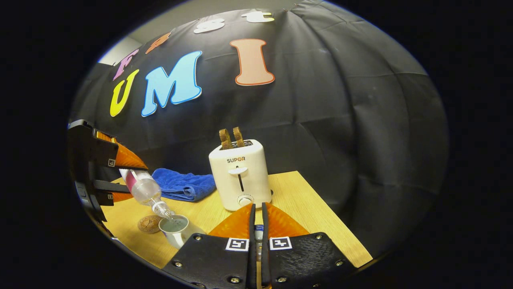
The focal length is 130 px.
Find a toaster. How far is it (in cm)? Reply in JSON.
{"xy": [237, 163], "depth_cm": 23.9}
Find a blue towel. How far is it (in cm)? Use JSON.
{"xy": [187, 188], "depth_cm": 32.5}
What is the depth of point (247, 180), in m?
0.25
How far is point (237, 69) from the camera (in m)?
0.42
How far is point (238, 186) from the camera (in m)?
0.25
